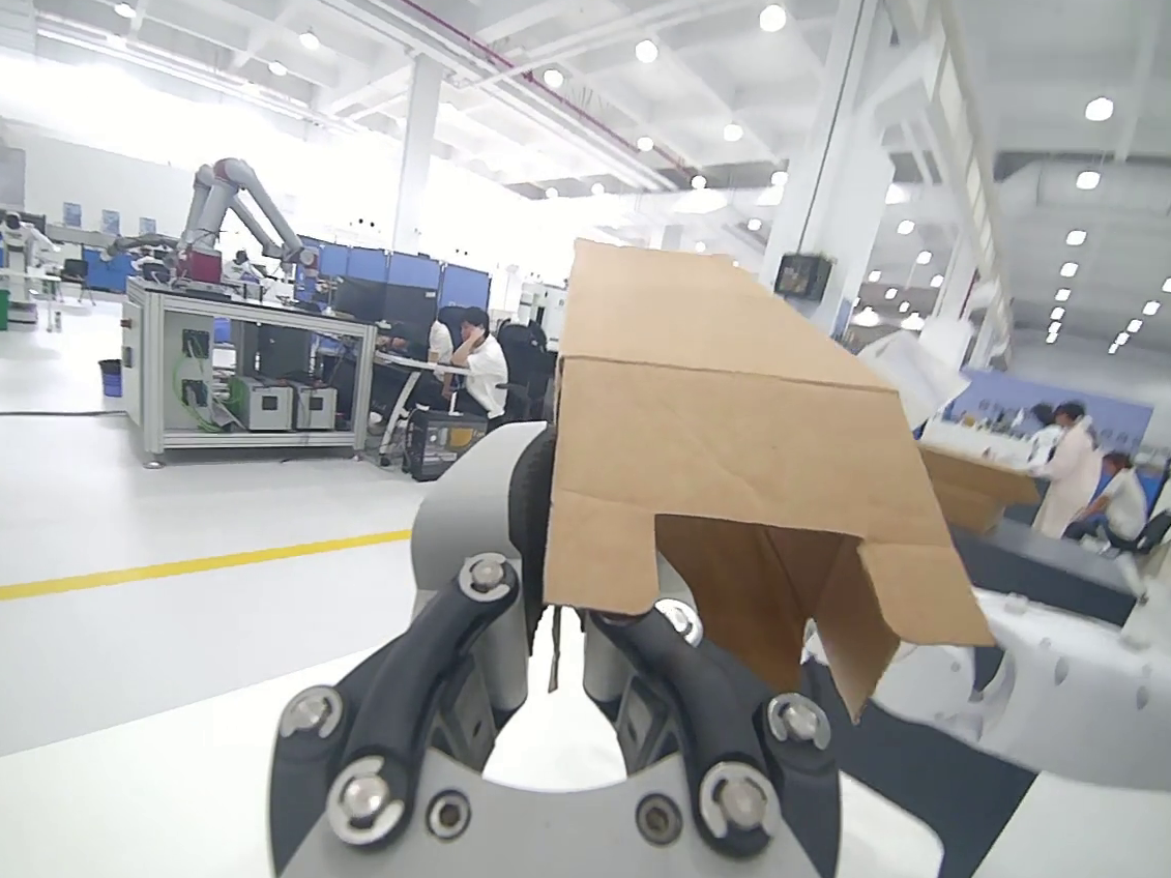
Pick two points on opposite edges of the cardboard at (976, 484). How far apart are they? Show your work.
True span: about 14.1 cm
Opposite edges: (965, 528), (984, 459)
Span in the image = sqrt((984 - 965)^2 + (528 - 459)^2) = 72 px
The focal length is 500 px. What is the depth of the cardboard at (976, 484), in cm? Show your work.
Depth = focal length * true span / span in the image = 500 * 14.1 / 72 = 97.9 cm
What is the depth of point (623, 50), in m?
5.021
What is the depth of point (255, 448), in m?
3.114
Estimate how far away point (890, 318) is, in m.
6.651
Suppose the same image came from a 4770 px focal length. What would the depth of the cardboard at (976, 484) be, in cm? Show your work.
Depth = focal length * true span / span in the image = 4770 * 14.1 / 72 = 934.1 cm
